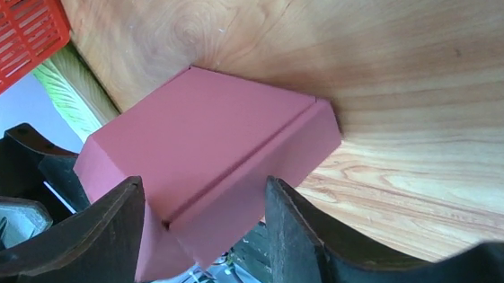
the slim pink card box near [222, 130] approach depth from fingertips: 3 cm
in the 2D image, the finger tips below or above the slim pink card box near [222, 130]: below
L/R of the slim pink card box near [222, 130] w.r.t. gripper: right
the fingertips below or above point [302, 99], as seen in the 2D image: below
